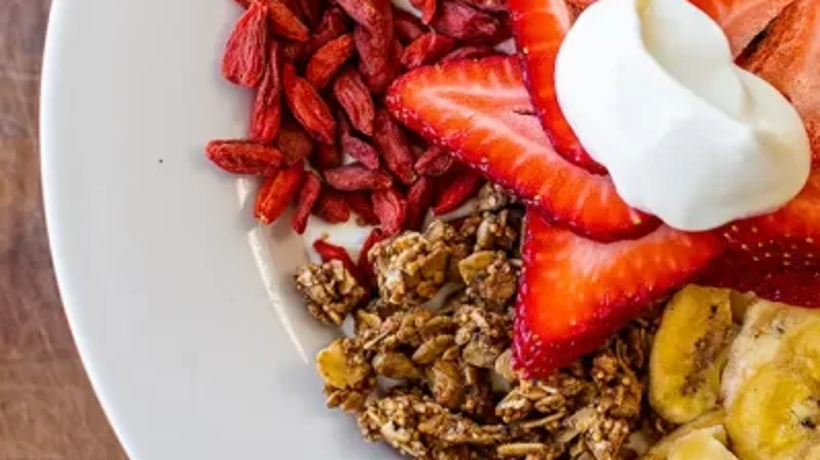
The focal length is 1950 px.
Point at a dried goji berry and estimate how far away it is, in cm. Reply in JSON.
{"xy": [266, 101], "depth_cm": 35.8}
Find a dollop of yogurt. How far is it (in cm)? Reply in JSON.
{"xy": [677, 111], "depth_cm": 32.5}
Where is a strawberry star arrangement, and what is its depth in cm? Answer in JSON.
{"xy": [582, 206], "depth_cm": 34.7}
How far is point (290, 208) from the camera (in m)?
0.368
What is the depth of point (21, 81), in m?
0.392
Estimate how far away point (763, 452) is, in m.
0.357
